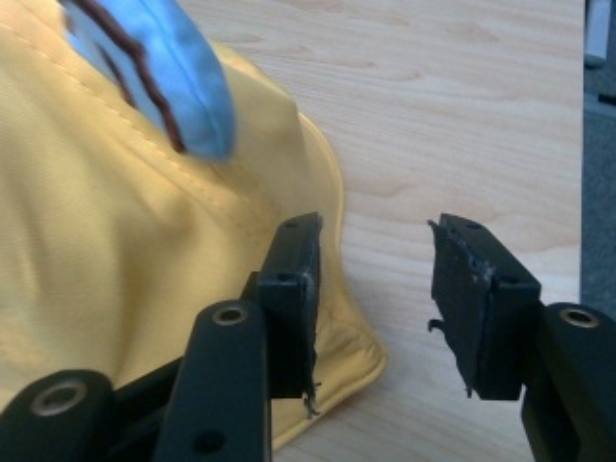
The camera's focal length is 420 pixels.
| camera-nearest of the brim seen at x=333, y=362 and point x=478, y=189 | brim seen at x=333, y=362 |
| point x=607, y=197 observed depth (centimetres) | 96.2 |
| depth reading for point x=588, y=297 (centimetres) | 83.7 |
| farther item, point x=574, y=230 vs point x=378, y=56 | point x=378, y=56 |
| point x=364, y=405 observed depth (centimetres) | 17.1 |
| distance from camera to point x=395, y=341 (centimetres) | 18.5 |
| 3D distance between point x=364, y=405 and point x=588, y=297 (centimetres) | 87.6 |
